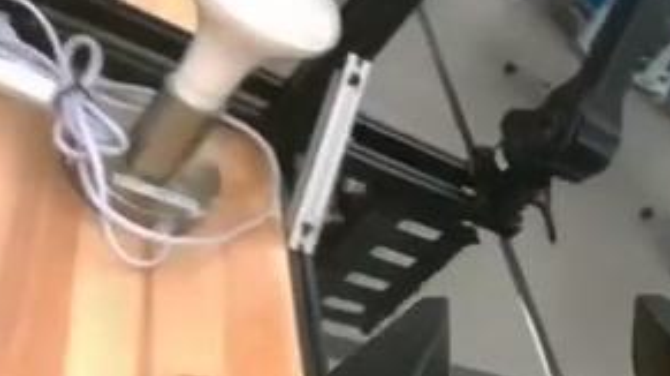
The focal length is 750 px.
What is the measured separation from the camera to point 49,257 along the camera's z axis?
1.454ft

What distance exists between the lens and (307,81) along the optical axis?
595mm

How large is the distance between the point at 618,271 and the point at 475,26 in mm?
1608

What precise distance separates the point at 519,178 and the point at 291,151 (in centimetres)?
23.6

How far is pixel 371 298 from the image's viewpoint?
2.528ft

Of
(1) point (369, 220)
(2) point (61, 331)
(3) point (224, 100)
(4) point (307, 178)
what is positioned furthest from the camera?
(1) point (369, 220)

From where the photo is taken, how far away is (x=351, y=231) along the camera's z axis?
2.321 ft

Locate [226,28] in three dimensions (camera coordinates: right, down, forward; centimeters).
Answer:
(-5.6, -8.5, 41.7)

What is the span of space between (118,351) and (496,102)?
316.2 cm

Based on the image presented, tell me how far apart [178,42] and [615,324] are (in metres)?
2.491

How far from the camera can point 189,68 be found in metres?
0.463

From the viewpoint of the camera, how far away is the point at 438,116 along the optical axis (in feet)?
9.724

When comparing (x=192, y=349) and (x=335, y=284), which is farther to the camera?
(x=335, y=284)

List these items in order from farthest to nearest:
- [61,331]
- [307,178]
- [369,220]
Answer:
[369,220] → [307,178] → [61,331]

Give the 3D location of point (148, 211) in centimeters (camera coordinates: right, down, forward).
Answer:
(-11.2, 1.4, 49.3)

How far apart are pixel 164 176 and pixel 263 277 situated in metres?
0.094

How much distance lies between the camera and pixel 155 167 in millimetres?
499

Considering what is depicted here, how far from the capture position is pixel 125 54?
0.573 metres

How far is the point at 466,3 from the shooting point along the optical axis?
13.648 feet

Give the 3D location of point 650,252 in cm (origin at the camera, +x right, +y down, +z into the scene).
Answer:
(150.8, 31.2, 338.1)

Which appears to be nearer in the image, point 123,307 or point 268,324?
point 123,307

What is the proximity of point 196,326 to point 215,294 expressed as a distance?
0.031 metres
